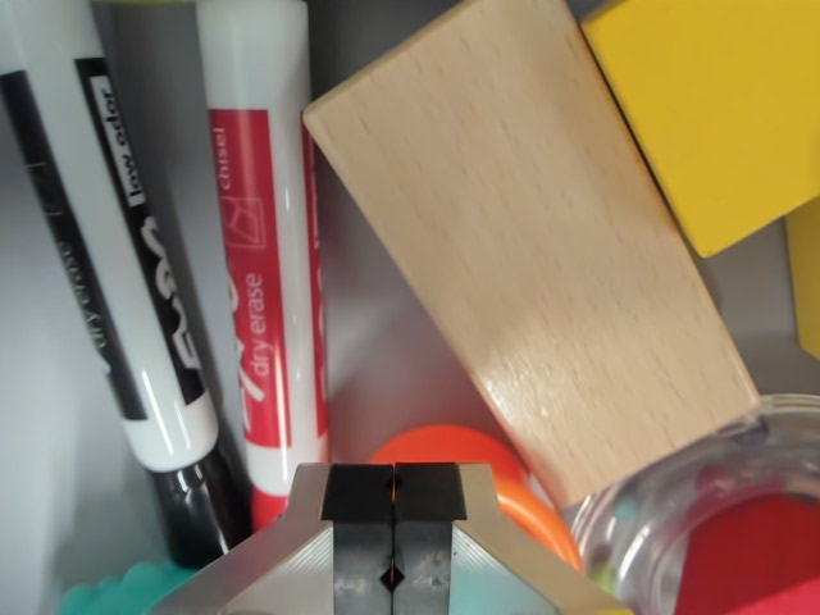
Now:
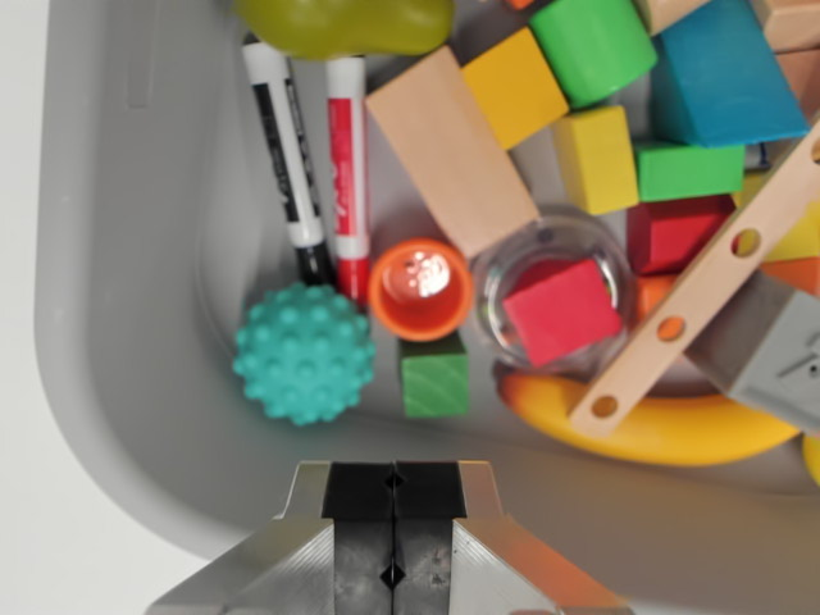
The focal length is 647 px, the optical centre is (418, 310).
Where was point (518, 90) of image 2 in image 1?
[756, 83]
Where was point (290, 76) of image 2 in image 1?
[103, 52]
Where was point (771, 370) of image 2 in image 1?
out of view
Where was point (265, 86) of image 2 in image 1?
[22, 81]
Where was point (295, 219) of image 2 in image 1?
[136, 414]
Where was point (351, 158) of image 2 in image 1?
[274, 264]
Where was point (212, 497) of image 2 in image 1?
out of view
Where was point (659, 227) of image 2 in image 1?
out of view
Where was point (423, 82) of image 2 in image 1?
[467, 63]
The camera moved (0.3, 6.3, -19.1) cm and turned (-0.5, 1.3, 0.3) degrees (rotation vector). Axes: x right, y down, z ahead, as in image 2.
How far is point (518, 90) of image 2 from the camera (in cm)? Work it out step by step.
Same point in image 1: (756, 83)
Lens distortion: small
With the camera's turn undone = (756, 83) rotated by (0.5, -1.3, -0.3) degrees = (737, 78)
Parallax in x = 737 − 518 = 219 px
Pixels from centre = 737 − 418 = 319 px
Depth = (focal length × move right − pixels from centre × move ahead) ÷ parallax = (647 × 0.3 − 319 × (-19.1)) ÷ 219 = (194.1 − (-6092.9)) ÷ 219 = 6287 ÷ 219 = 28.7 cm
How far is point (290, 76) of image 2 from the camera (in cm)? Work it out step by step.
Same point in image 1: (103, 52)
Lens distortion: small
With the camera's turn undone = (103, 52) rotated by (0.5, -1.3, -0.3) degrees = (82, 44)
Parallax in x = 82 − 290 = -208 px
Pixels from centre = 82 − 418 = -336 px
Depth = (focal length × move right − pixels from centre × move ahead) ÷ parallax = (647 × 0.3 − (-336) × (-19.1)) ÷ (-208) = (194.1 − 6417.6) ÷ (-208) = -6223.5 ÷ (-208) = 29.9 cm
